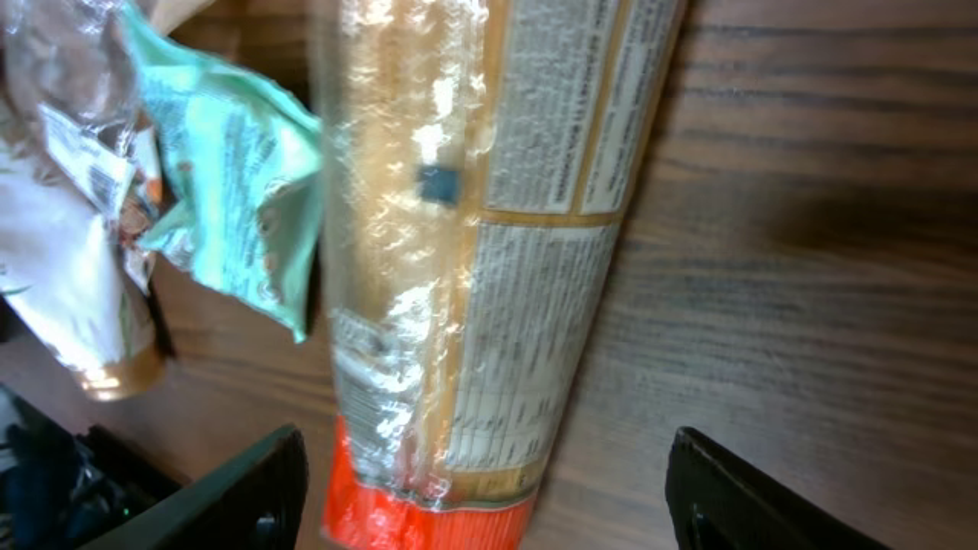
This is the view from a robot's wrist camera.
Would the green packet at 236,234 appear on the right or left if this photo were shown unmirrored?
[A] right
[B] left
B
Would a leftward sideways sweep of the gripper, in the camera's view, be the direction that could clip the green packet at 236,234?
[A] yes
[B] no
A
